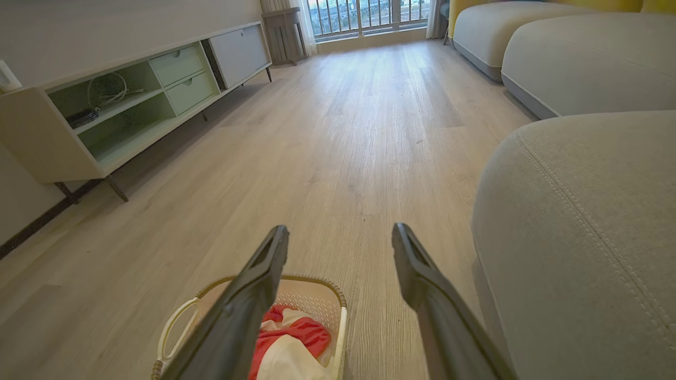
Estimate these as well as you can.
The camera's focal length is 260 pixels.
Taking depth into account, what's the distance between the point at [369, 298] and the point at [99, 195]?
1.5 meters
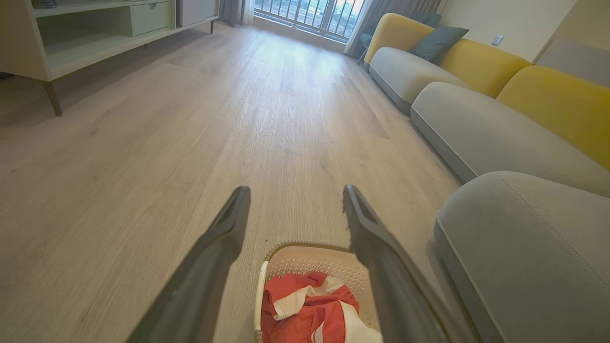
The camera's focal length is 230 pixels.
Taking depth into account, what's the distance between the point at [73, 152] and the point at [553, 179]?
1.7 meters
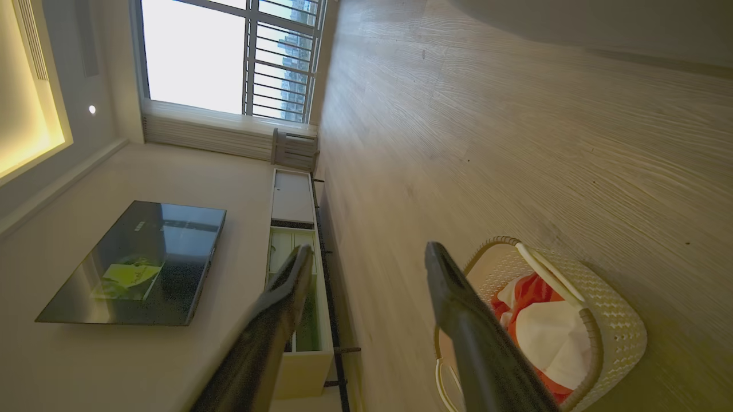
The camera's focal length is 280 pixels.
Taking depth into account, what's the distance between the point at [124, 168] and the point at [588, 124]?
4.1 meters
